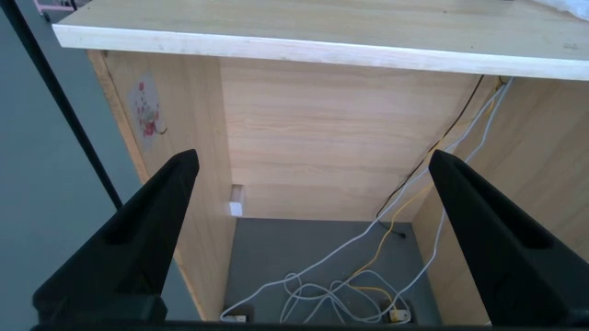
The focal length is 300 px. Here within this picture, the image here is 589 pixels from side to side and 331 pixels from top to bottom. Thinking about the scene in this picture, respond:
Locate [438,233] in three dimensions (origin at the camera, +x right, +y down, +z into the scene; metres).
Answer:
(0.498, 0.213, 1.096)

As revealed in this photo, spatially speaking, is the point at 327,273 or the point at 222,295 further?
the point at 327,273

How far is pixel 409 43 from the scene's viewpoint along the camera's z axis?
0.808 feet

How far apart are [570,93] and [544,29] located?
0.46m

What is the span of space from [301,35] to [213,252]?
672 millimetres

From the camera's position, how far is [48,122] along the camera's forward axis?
1337 mm

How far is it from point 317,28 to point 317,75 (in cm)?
56.7

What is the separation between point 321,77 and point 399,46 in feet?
1.94

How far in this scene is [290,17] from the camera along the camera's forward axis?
27.5 centimetres

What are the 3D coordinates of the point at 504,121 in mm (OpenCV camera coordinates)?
(540, -131, 811)

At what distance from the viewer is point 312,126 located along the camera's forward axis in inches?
36.39

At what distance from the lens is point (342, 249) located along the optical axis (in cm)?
118.5

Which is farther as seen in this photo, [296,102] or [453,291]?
[453,291]

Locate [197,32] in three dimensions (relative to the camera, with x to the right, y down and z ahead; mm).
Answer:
(-74, -105, 234)

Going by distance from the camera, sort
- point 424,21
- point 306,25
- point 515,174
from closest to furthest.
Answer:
point 306,25, point 424,21, point 515,174

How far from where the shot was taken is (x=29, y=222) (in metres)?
1.10

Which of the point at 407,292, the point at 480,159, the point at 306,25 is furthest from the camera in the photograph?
the point at 407,292

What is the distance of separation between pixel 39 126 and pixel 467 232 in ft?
5.47

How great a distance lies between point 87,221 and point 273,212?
0.69 metres

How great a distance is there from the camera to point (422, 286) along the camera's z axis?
1124 mm

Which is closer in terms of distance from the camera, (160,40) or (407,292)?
(160,40)

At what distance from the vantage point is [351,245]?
1201 millimetres

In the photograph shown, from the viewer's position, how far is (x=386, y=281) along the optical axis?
111.9 cm
